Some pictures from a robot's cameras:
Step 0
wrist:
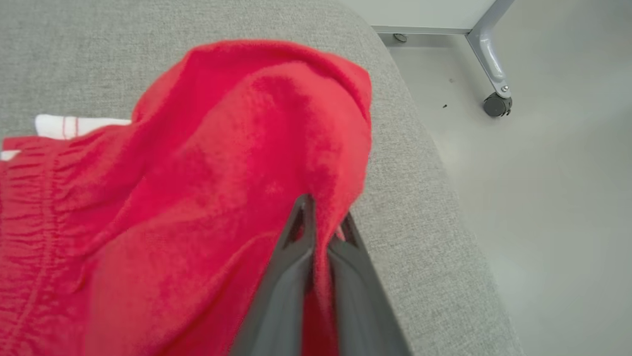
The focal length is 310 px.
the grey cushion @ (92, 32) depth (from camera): 6.1 in
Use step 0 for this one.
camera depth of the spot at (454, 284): 6.5 in
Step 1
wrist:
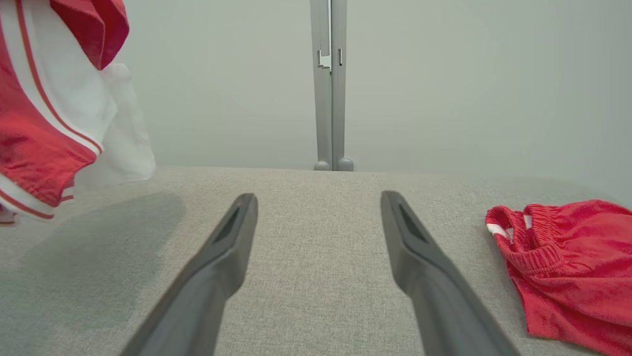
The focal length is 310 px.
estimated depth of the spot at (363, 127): 28.9 in
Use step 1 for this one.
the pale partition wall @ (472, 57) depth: 24.9 in
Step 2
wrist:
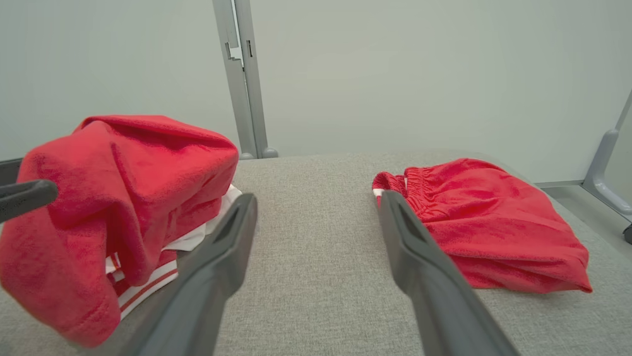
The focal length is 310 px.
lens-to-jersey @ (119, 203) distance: 6.7 in
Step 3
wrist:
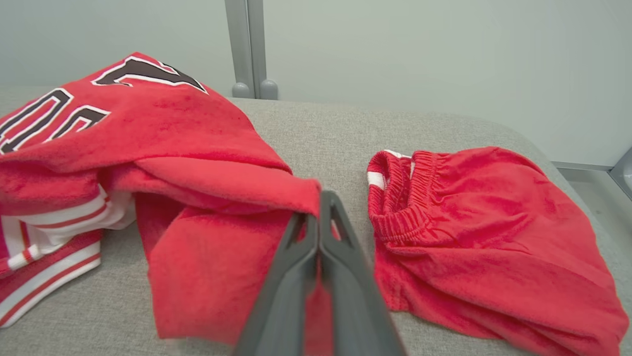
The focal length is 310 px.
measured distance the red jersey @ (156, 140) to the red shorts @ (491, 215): 8.6 in
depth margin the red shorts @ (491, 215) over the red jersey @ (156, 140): 1.7 in
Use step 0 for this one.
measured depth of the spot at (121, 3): 6.7 in
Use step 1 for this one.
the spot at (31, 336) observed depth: 9.0 in
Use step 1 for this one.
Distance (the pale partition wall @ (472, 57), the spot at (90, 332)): 28.7 in
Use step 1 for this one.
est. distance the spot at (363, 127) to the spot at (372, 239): 18.0 in
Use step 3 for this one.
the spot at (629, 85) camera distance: 25.4 in
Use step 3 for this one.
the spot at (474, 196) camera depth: 9.2 in
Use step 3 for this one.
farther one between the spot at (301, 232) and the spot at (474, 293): the spot at (474, 293)
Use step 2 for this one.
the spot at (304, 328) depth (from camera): 8.8 in
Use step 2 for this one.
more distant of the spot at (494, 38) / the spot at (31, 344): the spot at (494, 38)
